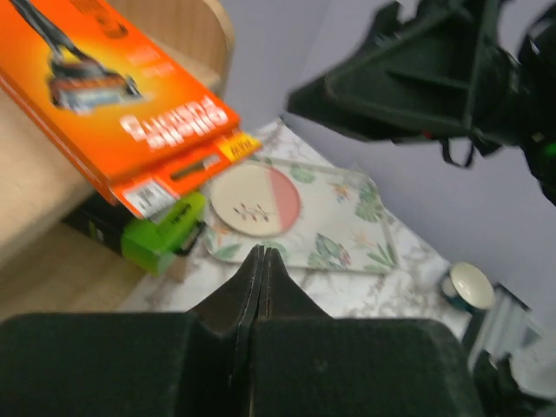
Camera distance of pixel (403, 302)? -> Pixel (403, 302) sits about 74.7 centimeters away.
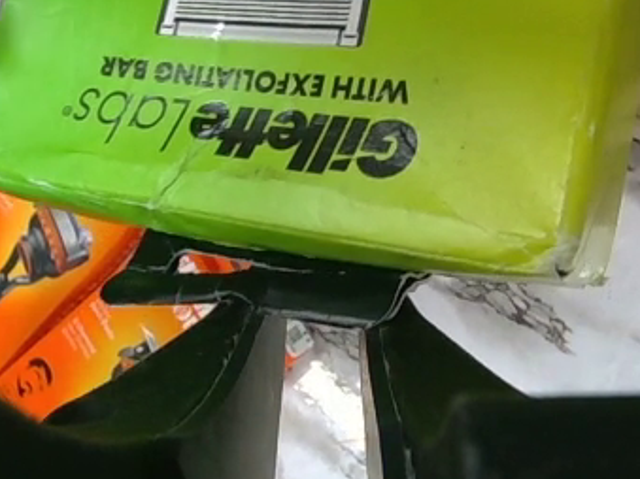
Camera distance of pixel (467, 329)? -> Pixel (467, 329) sits about 35.6 centimeters away.
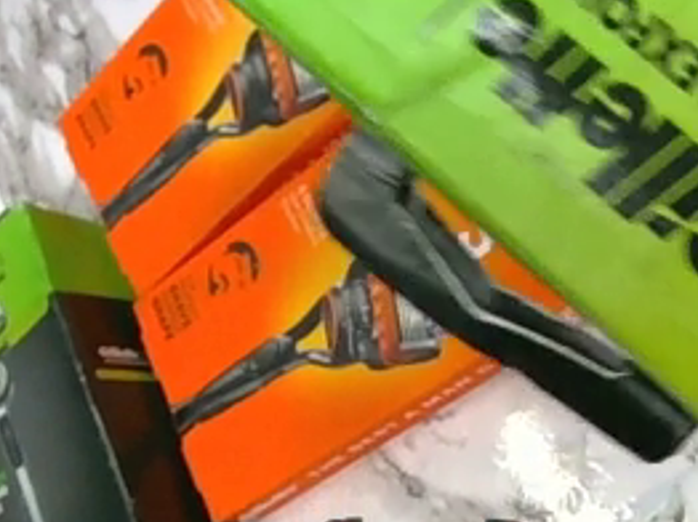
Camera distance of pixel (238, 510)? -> Pixel (238, 510) sits about 38.8 centimeters away.
